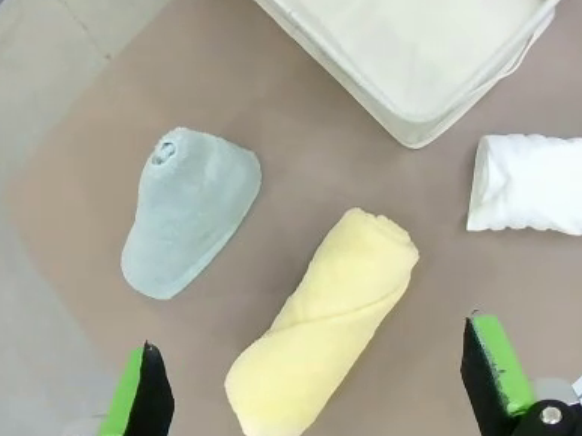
To fit around the towel at (278, 385), the fingers should spread eight centimetres.
Along the camera's viewing axis, the white roll at (539, 182) is forty-one centimetres out.
